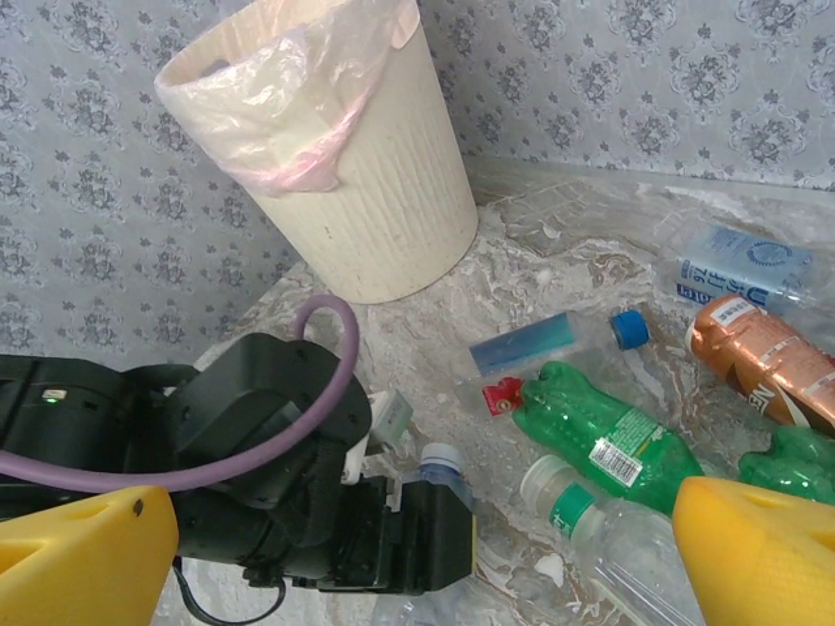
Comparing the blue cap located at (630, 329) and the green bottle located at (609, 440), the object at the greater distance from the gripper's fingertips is the blue cap.
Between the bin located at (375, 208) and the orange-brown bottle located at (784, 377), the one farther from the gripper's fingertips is the bin.
